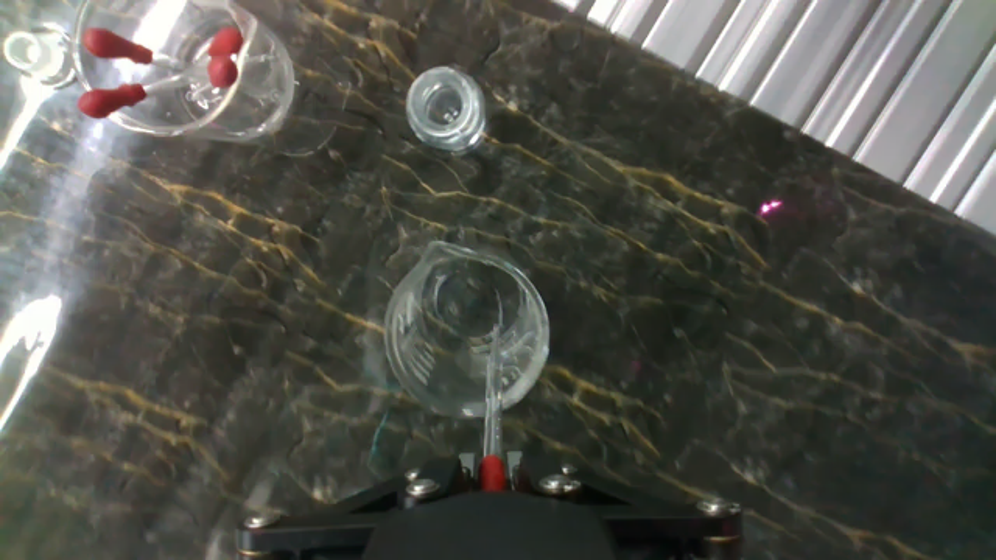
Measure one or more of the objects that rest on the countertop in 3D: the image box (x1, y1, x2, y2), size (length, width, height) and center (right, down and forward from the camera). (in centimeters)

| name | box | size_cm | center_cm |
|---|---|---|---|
| small clear glass bottle | [406, 67, 486, 152] | [4.8, 4.2, 7.7] | [-3.0, -9.9, 42.0] |

